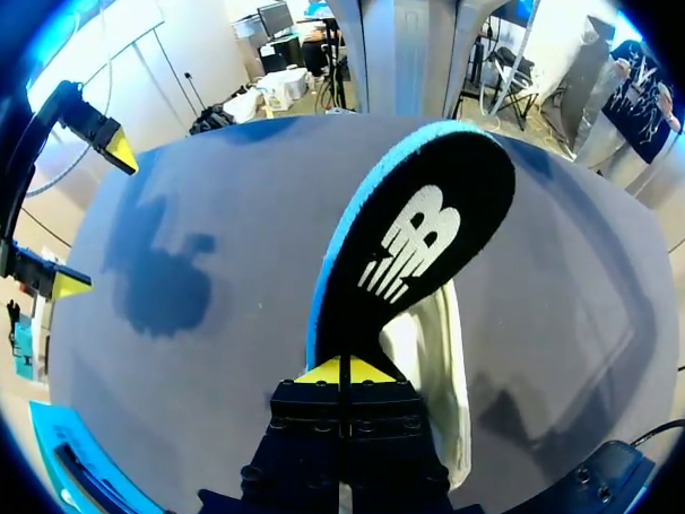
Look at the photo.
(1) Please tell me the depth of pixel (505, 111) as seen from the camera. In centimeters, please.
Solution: The camera is 154.9 cm from pixel (505, 111).
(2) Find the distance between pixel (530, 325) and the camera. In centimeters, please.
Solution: Roughly 17.2 cm.
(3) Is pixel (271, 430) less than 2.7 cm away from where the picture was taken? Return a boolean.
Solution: False
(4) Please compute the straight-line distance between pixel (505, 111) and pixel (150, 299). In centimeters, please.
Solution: ~264.9 cm
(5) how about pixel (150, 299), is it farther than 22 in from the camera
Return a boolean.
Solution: False
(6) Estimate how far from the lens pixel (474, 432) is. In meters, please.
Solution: Close to 0.140 m.
